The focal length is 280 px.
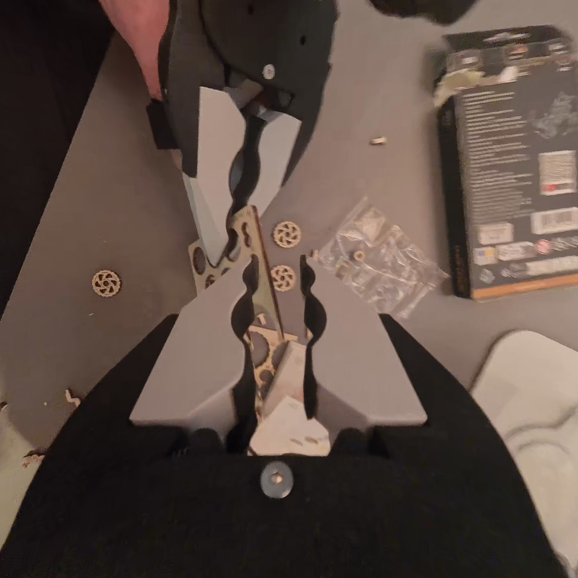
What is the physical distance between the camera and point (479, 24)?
8.97 inches

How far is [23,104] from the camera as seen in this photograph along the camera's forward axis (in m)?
0.207

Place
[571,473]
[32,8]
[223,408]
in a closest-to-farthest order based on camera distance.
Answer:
[223,408], [32,8], [571,473]

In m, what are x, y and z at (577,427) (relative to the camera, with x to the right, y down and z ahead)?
(0.256, 0.122, 0.260)

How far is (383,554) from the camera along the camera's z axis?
42mm

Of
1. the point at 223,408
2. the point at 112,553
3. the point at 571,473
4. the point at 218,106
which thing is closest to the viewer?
the point at 112,553

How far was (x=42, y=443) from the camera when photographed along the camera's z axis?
0.755 ft

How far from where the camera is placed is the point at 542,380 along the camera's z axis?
0.846 ft

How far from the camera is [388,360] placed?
0.079 m

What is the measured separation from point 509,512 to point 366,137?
0.799 ft

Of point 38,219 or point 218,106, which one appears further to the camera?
point 38,219

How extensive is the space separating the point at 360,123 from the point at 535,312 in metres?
0.223

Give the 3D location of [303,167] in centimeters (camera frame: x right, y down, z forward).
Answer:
(1.2, -10.0, 22.8)

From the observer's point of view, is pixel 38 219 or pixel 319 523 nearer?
pixel 319 523

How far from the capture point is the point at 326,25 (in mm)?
139

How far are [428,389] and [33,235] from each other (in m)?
0.291

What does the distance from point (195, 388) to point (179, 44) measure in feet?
0.434

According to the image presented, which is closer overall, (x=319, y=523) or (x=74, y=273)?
(x=319, y=523)

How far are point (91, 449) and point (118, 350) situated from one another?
0.202m

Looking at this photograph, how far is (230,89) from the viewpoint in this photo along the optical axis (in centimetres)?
15.0

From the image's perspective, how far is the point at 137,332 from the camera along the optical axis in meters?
0.229

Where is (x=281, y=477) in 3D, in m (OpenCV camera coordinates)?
(-0.002, 0.035, 0.053)

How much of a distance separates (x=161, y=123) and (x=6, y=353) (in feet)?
0.745
